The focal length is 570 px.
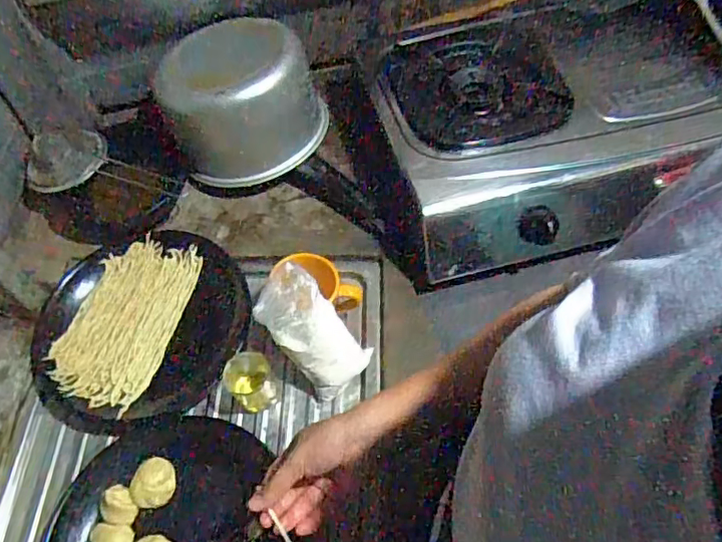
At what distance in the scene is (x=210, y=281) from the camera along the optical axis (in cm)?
73.3

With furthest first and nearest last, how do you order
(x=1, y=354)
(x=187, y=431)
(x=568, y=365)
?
(x=1, y=354) → (x=187, y=431) → (x=568, y=365)

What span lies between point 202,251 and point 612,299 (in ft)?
1.897

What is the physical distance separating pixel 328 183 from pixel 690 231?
0.581 meters

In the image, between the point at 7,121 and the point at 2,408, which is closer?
the point at 2,408

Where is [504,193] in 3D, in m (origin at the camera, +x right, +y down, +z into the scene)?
(0.171, -0.092, 0.678)

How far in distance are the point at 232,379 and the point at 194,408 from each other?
0.057m

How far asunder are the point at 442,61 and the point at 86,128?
1.582 feet

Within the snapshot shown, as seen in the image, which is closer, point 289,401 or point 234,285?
point 289,401

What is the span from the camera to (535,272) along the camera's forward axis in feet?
2.379

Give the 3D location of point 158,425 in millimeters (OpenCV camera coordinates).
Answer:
(-223, 170, 618)

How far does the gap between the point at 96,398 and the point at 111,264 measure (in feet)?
0.598

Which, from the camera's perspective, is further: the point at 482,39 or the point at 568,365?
the point at 482,39

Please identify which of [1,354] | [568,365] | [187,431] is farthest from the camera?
[1,354]

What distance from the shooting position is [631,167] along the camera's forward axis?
2.275ft

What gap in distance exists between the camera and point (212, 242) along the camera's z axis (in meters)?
0.754

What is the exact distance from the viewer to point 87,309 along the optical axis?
2.299 feet

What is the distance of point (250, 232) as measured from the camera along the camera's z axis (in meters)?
0.768

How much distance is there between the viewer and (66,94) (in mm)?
724

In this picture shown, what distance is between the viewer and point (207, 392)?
658mm

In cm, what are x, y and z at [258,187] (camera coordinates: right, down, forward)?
(-14.5, -11.8, 79.4)

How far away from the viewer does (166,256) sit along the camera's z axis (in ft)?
2.430

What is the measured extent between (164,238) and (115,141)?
16.0 centimetres
